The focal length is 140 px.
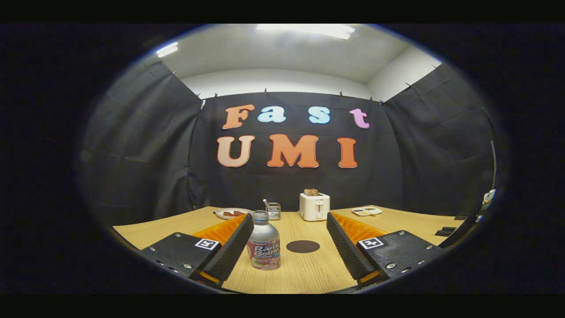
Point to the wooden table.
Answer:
(304, 274)

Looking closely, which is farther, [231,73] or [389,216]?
[231,73]

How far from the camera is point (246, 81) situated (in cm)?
137.1

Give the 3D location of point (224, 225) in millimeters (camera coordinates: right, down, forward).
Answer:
(-55, 62, 110)

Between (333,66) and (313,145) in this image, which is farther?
(333,66)

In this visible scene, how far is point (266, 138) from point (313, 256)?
87.0cm

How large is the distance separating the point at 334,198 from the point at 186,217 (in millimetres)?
899

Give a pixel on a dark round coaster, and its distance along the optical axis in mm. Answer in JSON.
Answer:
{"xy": [303, 246], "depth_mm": 377}

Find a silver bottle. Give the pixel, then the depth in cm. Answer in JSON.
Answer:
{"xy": [263, 242], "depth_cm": 23.1}

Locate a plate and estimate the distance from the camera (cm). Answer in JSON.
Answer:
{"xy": [231, 213], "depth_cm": 75.0}

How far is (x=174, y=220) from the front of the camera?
1.545ft

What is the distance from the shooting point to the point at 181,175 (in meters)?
0.889

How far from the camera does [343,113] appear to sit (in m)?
1.007

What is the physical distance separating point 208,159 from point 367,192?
1.206 meters

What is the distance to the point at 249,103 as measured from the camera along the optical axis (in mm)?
1062

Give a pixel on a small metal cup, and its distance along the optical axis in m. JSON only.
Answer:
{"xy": [273, 210], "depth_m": 0.680}

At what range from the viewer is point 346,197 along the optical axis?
35.16 inches

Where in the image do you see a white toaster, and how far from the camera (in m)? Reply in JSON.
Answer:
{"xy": [314, 206], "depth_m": 0.629}

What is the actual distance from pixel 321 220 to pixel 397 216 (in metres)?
0.427

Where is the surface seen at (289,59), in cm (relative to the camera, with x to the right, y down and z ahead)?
(4.7, -156.8, 138.6)

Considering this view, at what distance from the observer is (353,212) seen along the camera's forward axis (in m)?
0.755

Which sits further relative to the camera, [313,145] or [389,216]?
[313,145]

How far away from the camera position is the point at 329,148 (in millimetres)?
958
